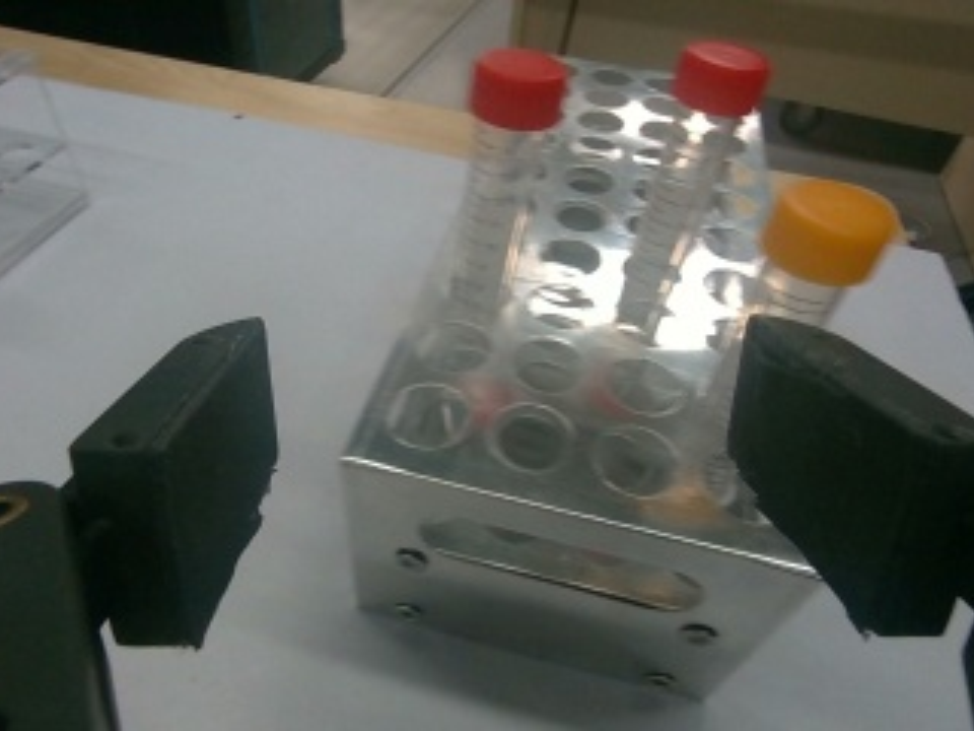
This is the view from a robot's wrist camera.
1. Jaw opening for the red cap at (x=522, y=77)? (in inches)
0.8 in
